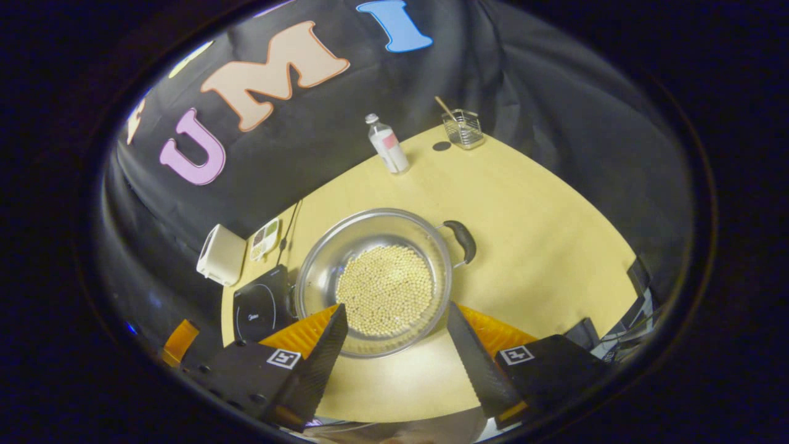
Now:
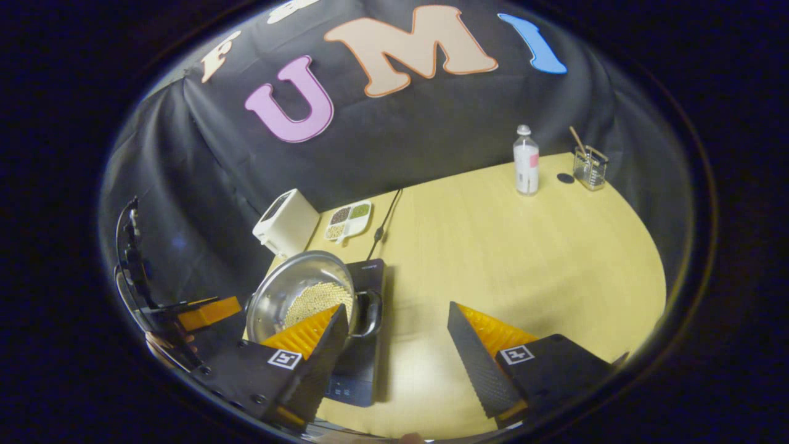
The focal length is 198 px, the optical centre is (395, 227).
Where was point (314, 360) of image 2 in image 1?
on the gripper
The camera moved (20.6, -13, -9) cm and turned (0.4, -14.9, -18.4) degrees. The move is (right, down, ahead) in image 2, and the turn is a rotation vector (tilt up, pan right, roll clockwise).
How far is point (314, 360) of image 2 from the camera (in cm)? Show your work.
In image 1: it moves with the camera, so can't triangulate
Depth by eye ≈ 7.0 cm
